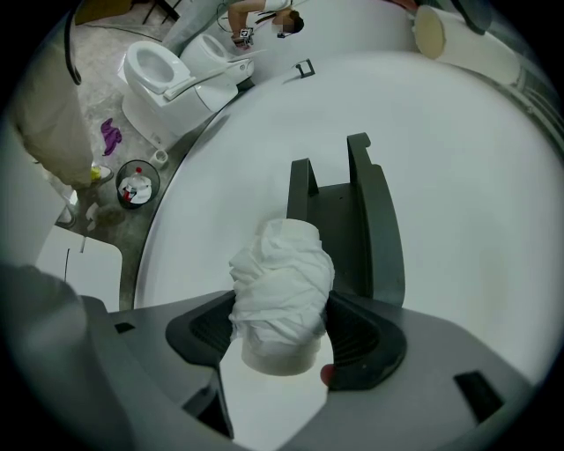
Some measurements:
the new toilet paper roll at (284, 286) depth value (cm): 7
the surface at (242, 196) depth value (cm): 26
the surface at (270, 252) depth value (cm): 8
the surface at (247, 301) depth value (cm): 7
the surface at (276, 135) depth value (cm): 29
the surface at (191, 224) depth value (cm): 31
